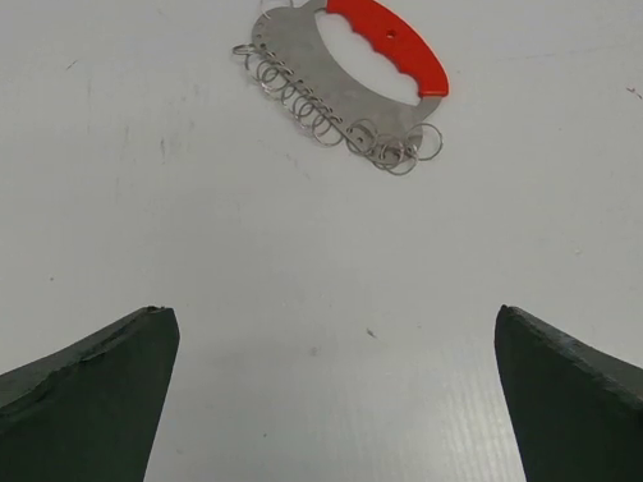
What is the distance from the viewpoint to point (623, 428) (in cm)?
8.0

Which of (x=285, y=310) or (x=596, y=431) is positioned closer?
(x=596, y=431)

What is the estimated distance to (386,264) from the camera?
344mm

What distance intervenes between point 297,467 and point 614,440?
0.261 meters

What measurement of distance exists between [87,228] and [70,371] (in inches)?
12.25

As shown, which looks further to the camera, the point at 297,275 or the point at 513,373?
the point at 297,275

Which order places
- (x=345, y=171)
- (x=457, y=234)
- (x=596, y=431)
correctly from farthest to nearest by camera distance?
(x=345, y=171), (x=457, y=234), (x=596, y=431)

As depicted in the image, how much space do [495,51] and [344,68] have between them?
10.3 centimetres

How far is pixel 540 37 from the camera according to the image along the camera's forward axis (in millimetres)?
372

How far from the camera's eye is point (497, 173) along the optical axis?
1.146 feet

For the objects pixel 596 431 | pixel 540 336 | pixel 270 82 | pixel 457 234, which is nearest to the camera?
pixel 596 431

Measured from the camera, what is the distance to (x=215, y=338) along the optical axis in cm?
34.7

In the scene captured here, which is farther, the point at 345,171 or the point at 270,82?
the point at 270,82

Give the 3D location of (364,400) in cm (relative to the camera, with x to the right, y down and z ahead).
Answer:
(2.5, 9.3, 32.1)

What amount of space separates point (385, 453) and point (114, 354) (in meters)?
0.235

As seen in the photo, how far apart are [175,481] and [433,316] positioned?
181mm

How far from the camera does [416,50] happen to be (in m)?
0.385

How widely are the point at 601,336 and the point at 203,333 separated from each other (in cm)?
23.7

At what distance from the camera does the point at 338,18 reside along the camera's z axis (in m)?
0.402

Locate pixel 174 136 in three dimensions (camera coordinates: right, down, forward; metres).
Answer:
(-0.103, -0.074, 0.395)

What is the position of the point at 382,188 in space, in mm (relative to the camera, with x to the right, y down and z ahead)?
(40, -34, 359)

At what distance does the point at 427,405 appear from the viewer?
1.034 feet

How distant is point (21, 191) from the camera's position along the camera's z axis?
0.401 m
